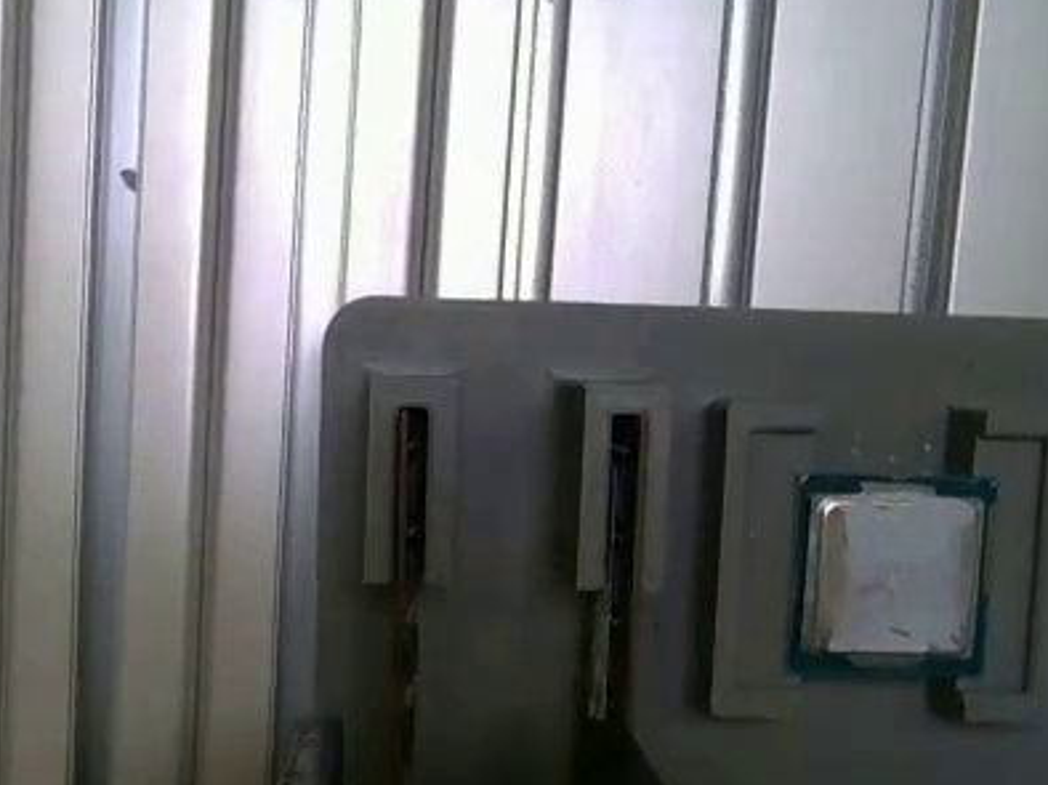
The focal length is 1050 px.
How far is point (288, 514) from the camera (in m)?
0.205
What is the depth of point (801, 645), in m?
0.190
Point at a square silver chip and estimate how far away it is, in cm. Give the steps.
Position in the image: (895, 546)
Opposite edges: (803, 569), (978, 581)
Size in the image = sqrt((978 - 803)**2 + (581 - 569)**2) = 175 px
Actual size ~ 3.2 cm
Distance from the camera = focal length * actual size / size in the image = 1050 * 3.2 / 175 = 19.2 cm
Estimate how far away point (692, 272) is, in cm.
20.1
